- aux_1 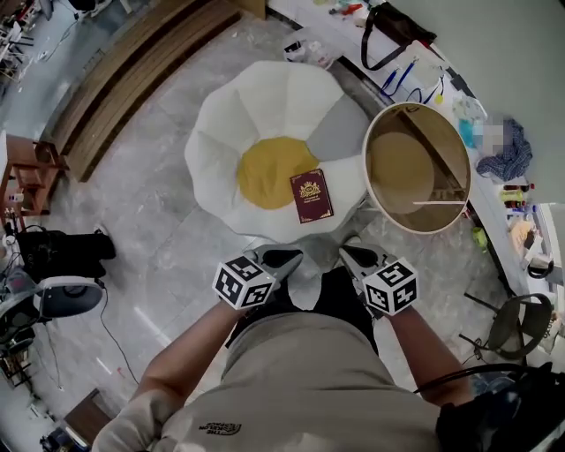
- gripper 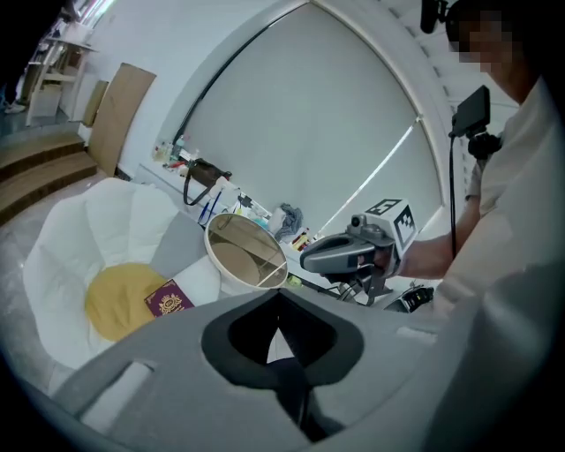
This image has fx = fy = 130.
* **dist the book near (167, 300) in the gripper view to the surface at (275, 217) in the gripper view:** 102.2 centimeters
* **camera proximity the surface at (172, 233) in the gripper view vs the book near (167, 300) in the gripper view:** the book near (167, 300) in the gripper view
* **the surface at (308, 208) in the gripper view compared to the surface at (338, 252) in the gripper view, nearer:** the surface at (338, 252) in the gripper view
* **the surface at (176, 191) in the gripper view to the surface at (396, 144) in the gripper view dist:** 225.0 centimeters
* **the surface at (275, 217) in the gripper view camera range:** 126.1 centimeters
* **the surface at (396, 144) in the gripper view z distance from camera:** 108.6 centimeters
